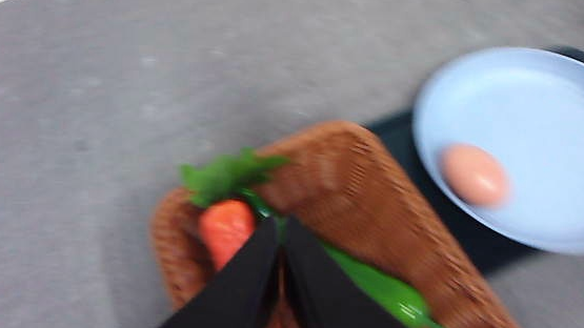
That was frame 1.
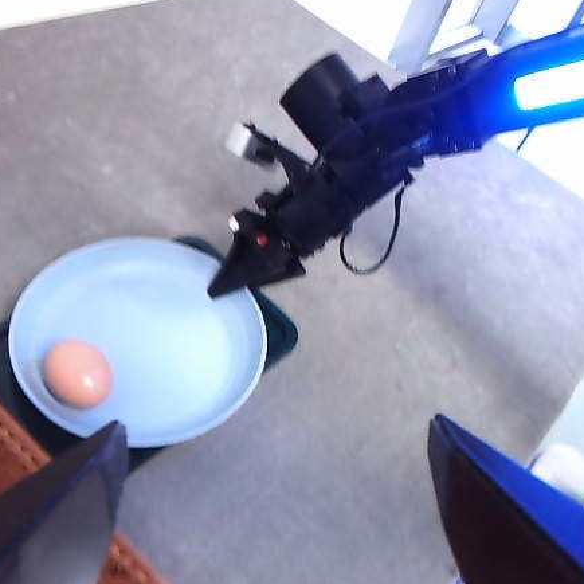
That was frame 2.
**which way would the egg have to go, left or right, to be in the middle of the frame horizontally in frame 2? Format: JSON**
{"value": "right"}

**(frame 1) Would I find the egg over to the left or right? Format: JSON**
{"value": "right"}

